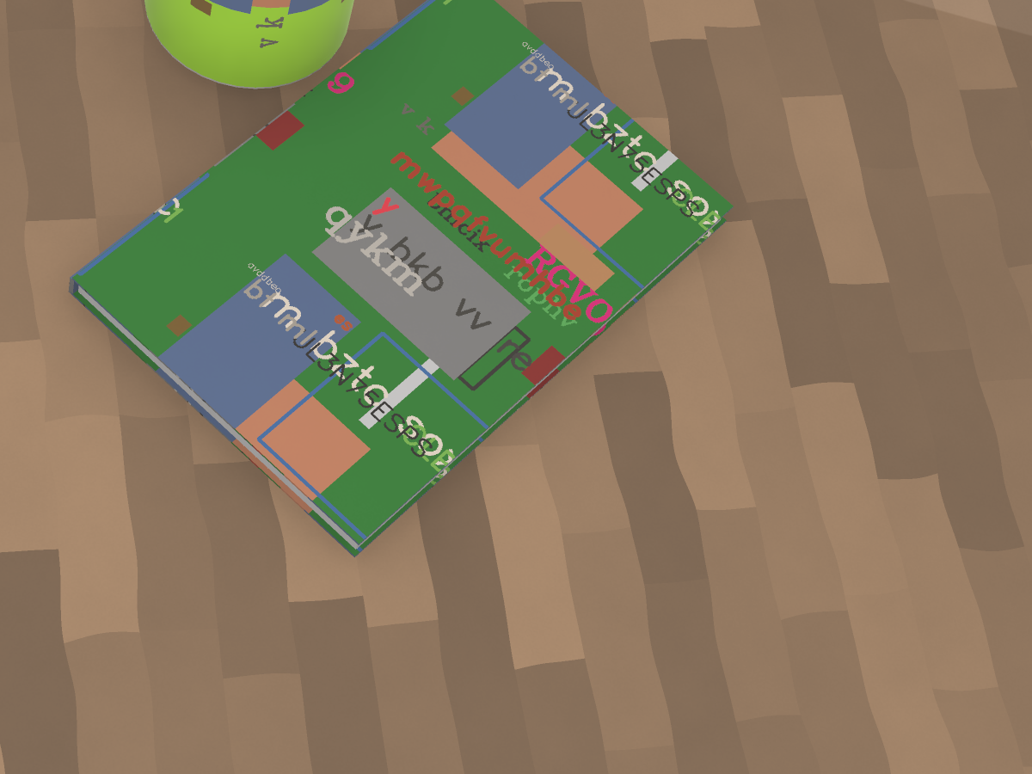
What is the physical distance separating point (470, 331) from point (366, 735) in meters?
0.148

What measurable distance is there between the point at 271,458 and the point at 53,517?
0.237 ft

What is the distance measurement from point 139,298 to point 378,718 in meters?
0.163

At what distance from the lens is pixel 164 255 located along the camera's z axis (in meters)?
0.905

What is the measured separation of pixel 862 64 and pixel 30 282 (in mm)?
327

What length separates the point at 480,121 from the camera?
95.6 cm

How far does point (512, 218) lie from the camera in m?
0.939

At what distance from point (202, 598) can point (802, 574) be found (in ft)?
0.664

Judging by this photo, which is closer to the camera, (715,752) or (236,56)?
(715,752)

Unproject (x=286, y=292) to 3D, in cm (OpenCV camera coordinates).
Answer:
(-7.7, -3.2, 90.7)

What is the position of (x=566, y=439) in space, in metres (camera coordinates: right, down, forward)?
(0.017, 0.018, 0.913)

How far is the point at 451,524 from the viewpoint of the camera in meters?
0.889

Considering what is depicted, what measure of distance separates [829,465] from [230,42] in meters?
0.253

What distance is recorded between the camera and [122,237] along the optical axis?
2.972ft

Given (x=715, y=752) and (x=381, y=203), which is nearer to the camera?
(x=715, y=752)

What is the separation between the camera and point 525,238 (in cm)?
93.6

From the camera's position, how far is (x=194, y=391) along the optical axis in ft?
2.895

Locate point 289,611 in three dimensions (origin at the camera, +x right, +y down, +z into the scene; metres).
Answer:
(-0.073, 0.072, 0.863)

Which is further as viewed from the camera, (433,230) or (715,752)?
(433,230)

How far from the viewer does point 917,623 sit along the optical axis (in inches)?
35.64

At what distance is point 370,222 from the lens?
0.927m
